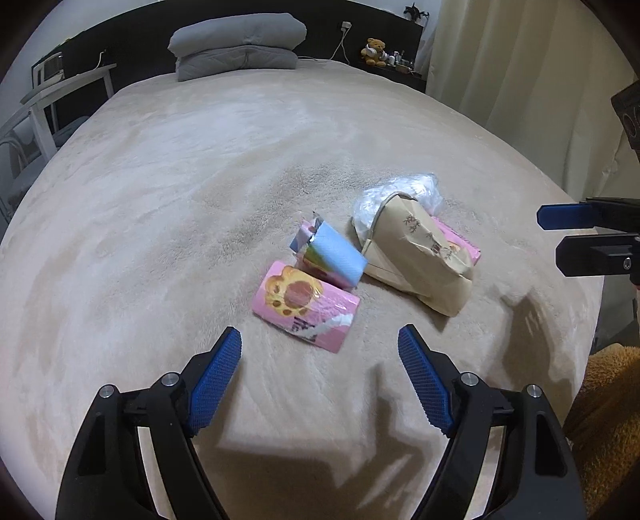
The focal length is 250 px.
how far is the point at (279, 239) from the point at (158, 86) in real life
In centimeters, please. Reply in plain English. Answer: That's roughly 118.0 cm.
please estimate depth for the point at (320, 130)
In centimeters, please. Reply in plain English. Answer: I'd estimate 33.6 cm.
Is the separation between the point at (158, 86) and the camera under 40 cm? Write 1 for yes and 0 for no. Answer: 0
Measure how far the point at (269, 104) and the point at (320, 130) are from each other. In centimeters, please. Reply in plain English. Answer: Estimated: 19.4 cm.
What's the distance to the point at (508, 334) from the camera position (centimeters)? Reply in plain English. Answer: Looks like 16.4 cm.
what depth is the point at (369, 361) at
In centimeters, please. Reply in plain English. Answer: It's about 14.5 cm away.
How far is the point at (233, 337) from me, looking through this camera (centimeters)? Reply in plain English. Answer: Close to 10.8 cm.
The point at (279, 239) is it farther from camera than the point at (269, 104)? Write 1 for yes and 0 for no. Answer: 0
